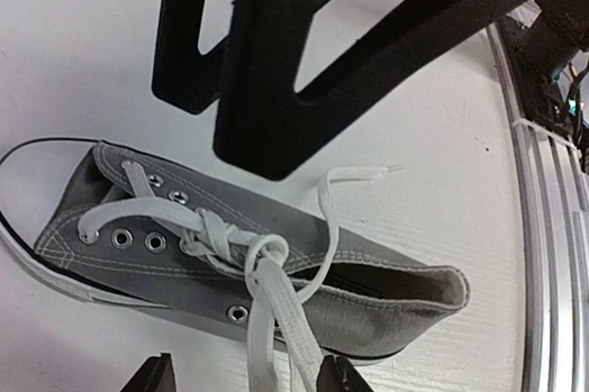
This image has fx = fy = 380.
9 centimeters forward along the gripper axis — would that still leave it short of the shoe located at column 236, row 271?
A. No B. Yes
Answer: A. No
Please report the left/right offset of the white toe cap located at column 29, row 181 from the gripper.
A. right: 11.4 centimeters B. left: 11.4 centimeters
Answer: B. left: 11.4 centimeters
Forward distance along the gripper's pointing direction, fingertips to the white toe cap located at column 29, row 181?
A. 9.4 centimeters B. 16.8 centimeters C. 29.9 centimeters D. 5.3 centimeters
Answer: A. 9.4 centimeters
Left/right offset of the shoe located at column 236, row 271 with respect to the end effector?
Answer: left: 0.6 centimeters
